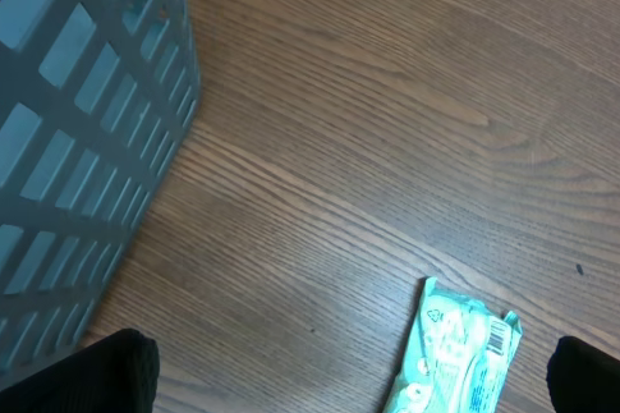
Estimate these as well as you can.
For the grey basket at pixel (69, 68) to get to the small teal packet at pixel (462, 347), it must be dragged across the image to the right.
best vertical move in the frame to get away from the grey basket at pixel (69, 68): down
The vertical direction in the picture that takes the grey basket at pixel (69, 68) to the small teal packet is down.
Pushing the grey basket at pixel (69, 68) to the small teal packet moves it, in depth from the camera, farther
